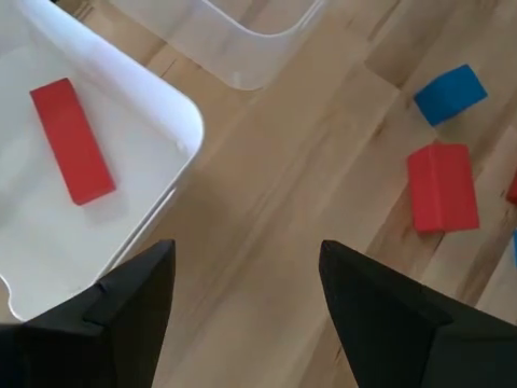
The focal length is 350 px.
**Question:** If this image is rotated 90 degrees counterclockwise, would the red bar end up below or above the gripper?
1) above 2) below
**Answer:** 2) below

**Question:** Using clock directions with 12 straight ahead, is the red bar nearer 9 o'clock or 3 o'clock for someone behind the camera facing the same way?
1) 9 o'clock 2) 3 o'clock
**Answer:** 1) 9 o'clock

